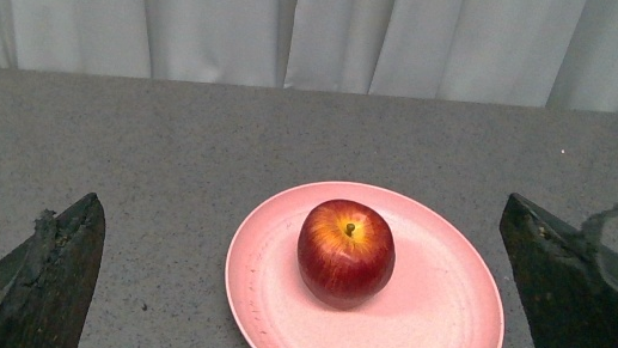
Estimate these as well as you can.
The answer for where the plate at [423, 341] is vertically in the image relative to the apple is down.
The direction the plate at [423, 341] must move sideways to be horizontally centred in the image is left.
